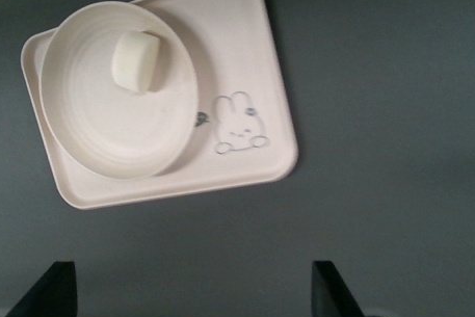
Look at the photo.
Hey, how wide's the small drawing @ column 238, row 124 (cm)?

4.9 cm

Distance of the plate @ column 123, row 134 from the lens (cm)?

46.9 cm

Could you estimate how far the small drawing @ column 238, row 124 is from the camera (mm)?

426 mm

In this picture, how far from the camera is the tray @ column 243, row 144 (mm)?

429 mm

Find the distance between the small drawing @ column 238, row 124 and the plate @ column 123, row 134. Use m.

0.139 m

